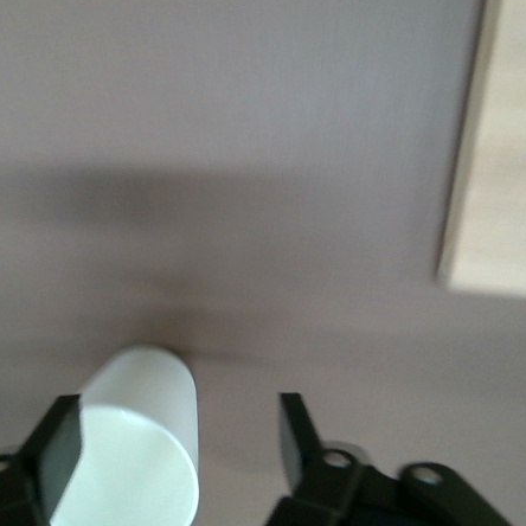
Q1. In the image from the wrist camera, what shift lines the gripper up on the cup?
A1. Getting the TCP in line with the cup takes 2.1 cm to the left and 4.3 cm down.

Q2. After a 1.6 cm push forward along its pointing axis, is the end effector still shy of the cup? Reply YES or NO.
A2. YES

